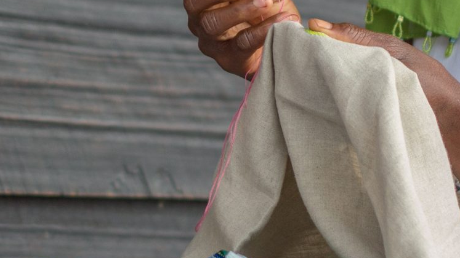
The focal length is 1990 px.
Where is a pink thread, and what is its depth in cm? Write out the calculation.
Location: (226, 150)
Endpoints: (196, 233), (256, 70)
Size in the image = sqrt((256 - 196)**2 + (233 - 70)**2) = 174 px
Physical size ~ 14.3 cm
Depth = focal length * physical size / size in the image = 1990 * 14.3 / 174 = 163.5 cm
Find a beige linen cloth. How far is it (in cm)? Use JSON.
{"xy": [377, 215], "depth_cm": 149.8}
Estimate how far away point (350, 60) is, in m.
1.515
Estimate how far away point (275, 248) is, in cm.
165.9
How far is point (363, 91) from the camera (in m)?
1.499
